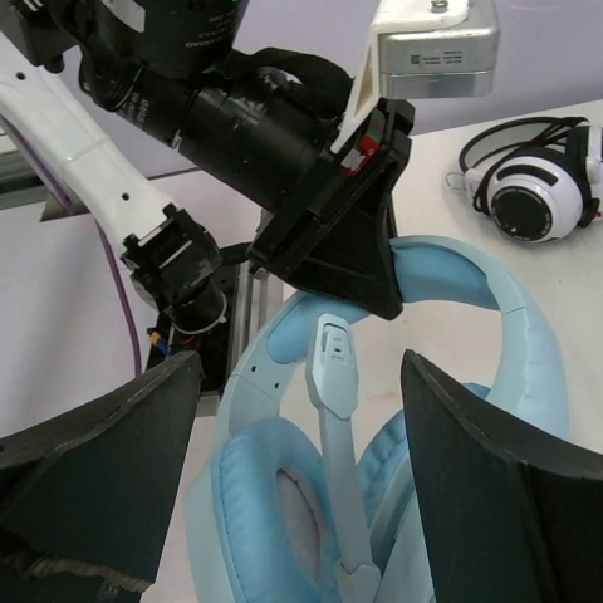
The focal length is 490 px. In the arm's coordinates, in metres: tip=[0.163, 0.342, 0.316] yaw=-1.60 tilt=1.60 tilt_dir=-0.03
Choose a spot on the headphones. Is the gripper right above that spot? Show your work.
Headphones: at (542, 191)
Going straight down, the gripper lands at: (385, 584)
Offset right in the picture ~ 0.183 m
Offset up in the picture ~ 0.309 m
Picture right, in the arm's axes = (cos(yaw), sin(yaw)) = (cos(-1.60), sin(-1.60)) = (-0.029, -1.000)
Picture up, in the arm's axes = (-sin(yaw), cos(yaw)) = (1.000, -0.029)
Move = offset right * picture right + offset up * picture up = 0.183 * (-0.029, -1.000) + 0.309 * (1.000, -0.029) = (0.304, -0.192) m
New position = tip + move = (0.163, 0.342) + (0.304, -0.192) = (0.467, 0.150) m
Distance to move = sqrt(0.304**2 + (-0.192)**2) = 0.360 m
Lined up (within 0.02 m)? 0.360 >= 0.02, so no
